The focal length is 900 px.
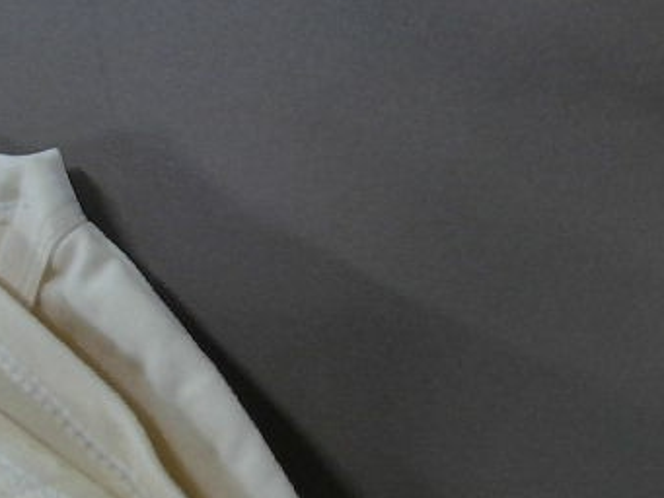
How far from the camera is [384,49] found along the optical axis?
18.8cm

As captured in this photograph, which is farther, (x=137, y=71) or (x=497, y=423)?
(x=137, y=71)

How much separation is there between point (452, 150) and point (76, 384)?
9.4 centimetres

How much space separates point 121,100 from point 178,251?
38mm

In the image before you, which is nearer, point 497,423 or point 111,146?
point 497,423

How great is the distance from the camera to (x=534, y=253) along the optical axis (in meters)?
0.181

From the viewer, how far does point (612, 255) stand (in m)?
0.177

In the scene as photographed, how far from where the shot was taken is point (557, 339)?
0.589 feet

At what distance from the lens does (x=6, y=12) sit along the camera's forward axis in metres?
0.211

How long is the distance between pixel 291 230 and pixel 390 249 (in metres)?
0.022

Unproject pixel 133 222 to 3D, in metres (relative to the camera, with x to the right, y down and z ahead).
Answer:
(-0.045, -0.006, 0.202)

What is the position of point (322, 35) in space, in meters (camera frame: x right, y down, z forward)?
(-0.002, -0.045, 0.192)

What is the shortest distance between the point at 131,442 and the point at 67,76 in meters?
0.087

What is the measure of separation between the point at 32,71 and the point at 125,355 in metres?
0.073

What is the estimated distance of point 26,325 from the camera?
0.649 feet

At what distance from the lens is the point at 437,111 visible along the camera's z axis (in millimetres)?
185

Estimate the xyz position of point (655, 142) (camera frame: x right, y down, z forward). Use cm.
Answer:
(6.0, -2.0, 17.6)

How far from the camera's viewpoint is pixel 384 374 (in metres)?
0.188

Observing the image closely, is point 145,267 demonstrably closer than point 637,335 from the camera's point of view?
No

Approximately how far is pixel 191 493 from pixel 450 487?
0.171 ft

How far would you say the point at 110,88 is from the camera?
0.669 ft
